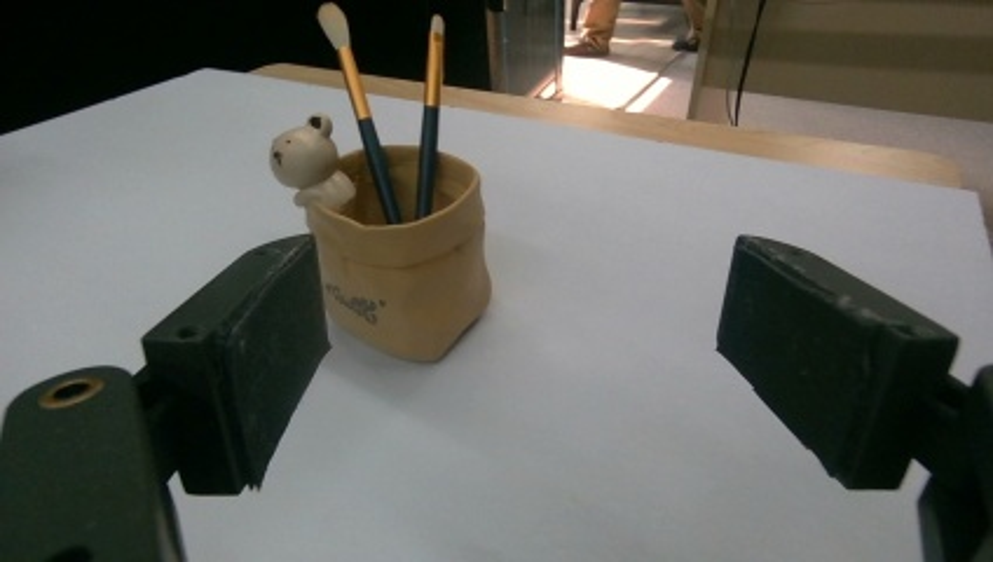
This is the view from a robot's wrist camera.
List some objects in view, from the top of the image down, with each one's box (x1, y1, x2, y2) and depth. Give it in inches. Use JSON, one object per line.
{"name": "makeup brush", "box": [316, 2, 403, 225], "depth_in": 9.3}
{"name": "makeup brush", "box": [417, 14, 445, 218], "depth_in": 9.4}
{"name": "brown pen holder", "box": [307, 145, 492, 361], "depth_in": 8.3}

